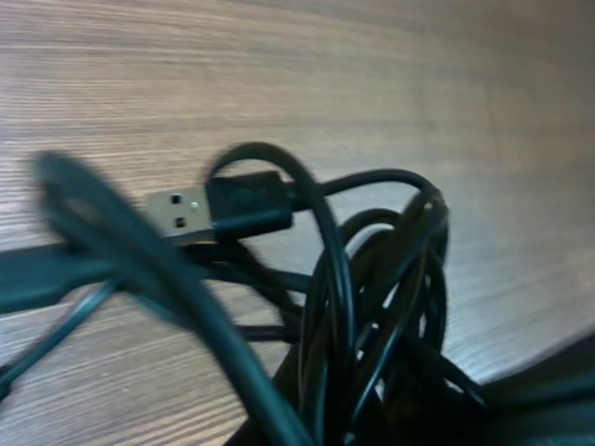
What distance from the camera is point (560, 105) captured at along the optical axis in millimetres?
494

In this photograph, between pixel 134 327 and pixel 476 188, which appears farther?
pixel 476 188

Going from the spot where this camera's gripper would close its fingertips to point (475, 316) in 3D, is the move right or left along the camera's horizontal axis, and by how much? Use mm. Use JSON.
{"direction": "right", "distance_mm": 163}

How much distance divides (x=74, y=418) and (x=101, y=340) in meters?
0.042

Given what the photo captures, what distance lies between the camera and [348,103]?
342 millimetres

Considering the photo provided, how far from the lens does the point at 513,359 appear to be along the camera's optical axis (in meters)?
0.384

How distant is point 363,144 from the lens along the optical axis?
0.342 m

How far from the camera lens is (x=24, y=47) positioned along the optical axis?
24.4 cm

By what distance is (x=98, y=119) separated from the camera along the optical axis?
0.255 meters

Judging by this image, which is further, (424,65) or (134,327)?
(424,65)

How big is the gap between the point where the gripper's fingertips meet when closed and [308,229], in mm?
213

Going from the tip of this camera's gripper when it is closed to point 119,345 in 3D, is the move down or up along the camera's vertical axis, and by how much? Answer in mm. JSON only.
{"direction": "down", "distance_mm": 37}

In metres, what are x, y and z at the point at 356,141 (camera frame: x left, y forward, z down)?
(-0.051, 0.339, -0.069)

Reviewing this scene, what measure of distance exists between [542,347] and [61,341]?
43.3 centimetres

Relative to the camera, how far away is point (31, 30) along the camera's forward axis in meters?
0.247

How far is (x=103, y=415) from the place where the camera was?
231mm

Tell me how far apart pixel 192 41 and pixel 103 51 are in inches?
2.33

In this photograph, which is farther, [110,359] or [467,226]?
[467,226]

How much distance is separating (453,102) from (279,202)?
0.341 m

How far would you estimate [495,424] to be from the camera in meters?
0.082

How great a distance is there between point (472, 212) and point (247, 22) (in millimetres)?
269

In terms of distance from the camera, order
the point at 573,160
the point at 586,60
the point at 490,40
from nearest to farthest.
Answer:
the point at 490,40 → the point at 573,160 → the point at 586,60

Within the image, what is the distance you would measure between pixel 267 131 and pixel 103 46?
0.385 ft

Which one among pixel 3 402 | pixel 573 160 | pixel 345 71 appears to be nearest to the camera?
pixel 3 402

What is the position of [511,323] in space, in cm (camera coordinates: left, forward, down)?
(-21.7, 39.0, 10.2)

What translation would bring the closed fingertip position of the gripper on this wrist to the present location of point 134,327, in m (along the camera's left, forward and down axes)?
(0.102, 0.150, 0.028)

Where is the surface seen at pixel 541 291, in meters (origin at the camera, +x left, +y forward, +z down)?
(-0.267, 0.419, 0.075)
